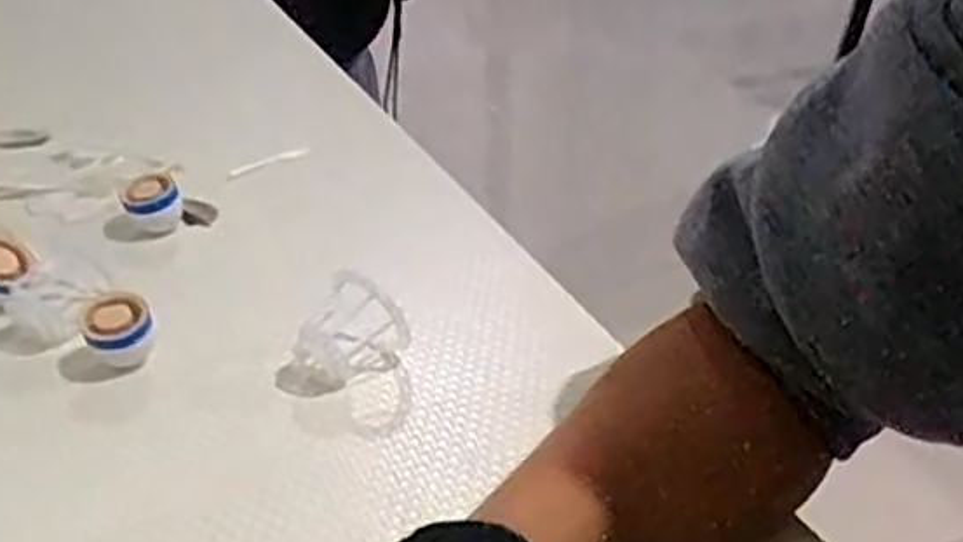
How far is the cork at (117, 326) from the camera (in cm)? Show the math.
Edge pixels: (118, 291), (118, 370)
Physical span ≈ 3.1 cm
Apparent span = 370 - 291 = 79 px
Focal length ≈ 1020 px
Depth = focal length × physical span / apparent span = 1020 × 3.1 / 79 = 40.0 cm
